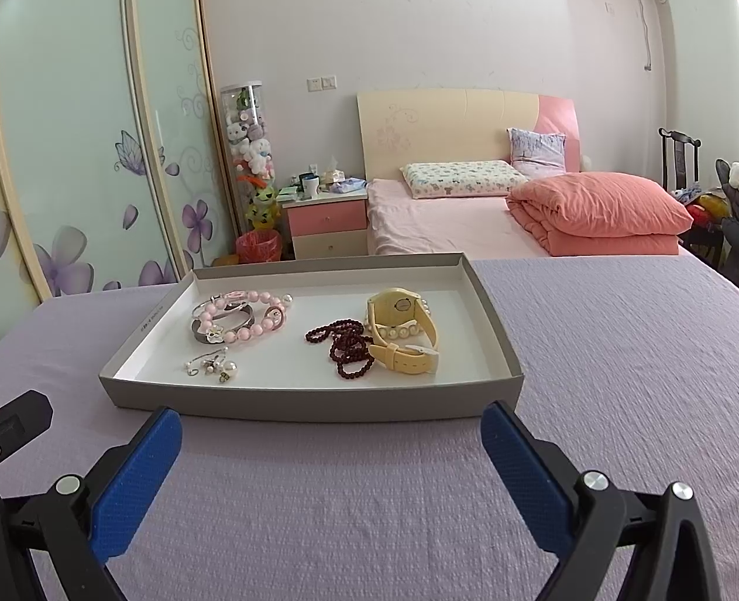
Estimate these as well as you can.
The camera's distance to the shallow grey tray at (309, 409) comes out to 229 mm.
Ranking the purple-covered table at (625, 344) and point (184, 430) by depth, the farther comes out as the purple-covered table at (625, 344).
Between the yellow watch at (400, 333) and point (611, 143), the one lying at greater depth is point (611, 143).
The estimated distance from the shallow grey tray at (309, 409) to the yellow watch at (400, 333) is 118 mm.
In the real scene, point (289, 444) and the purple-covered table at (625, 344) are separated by 312 mm, point to point.
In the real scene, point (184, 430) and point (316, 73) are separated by 2203 mm, point to point.
